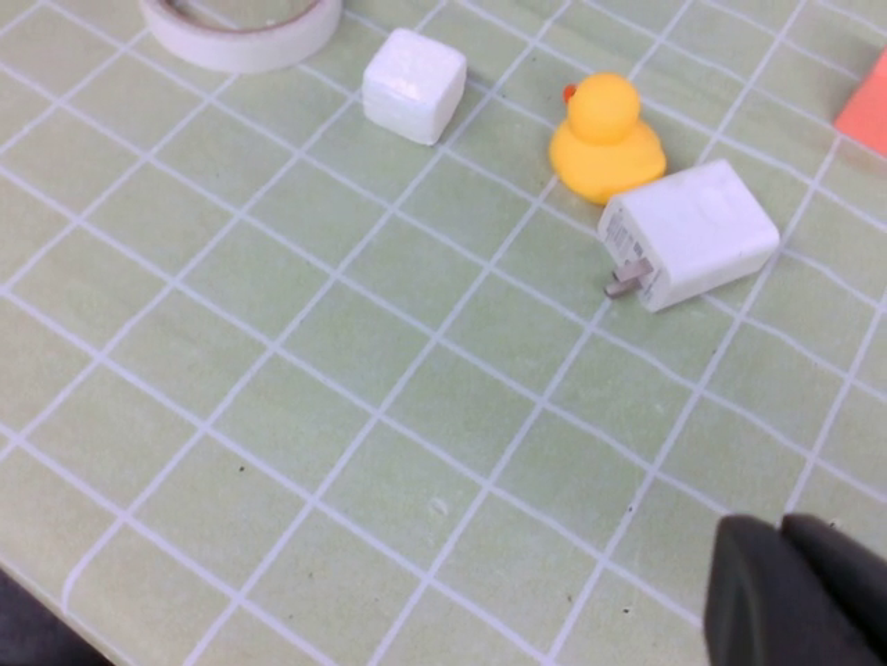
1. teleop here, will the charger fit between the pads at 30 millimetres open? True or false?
false
